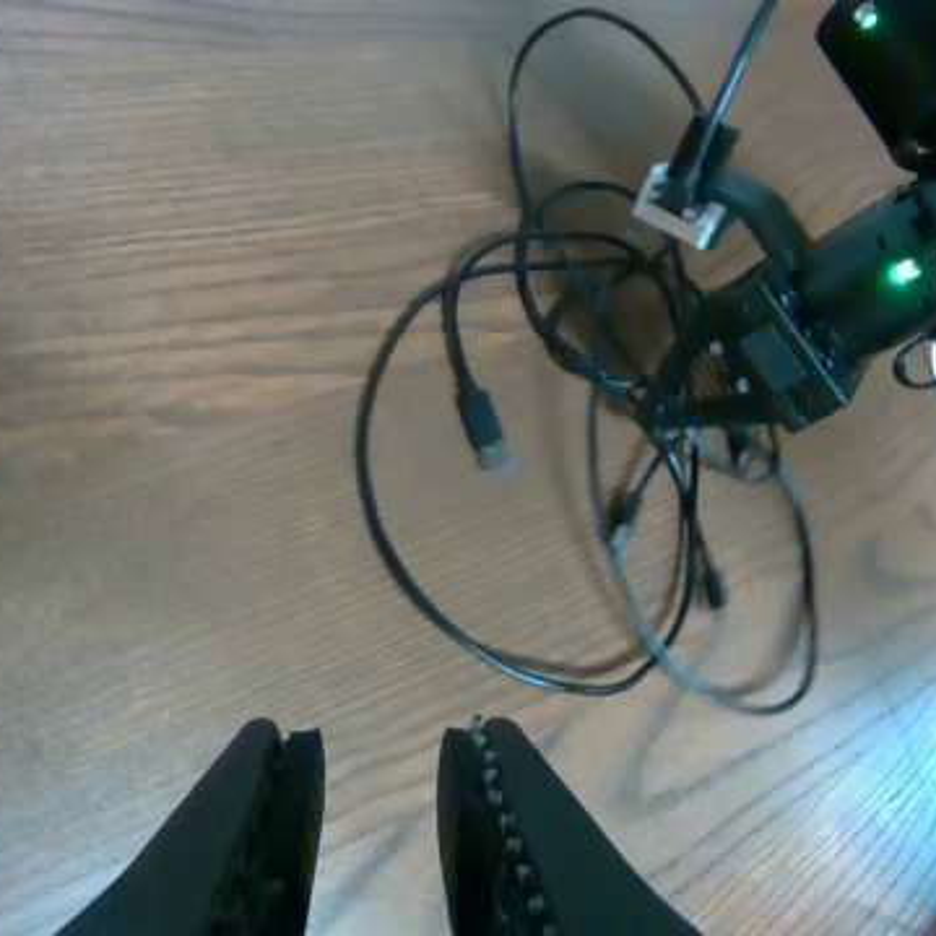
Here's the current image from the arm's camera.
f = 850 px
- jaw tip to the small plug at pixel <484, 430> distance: 12.8 inches
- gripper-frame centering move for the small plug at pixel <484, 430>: right by 1.9 inches, down by 3.6 inches
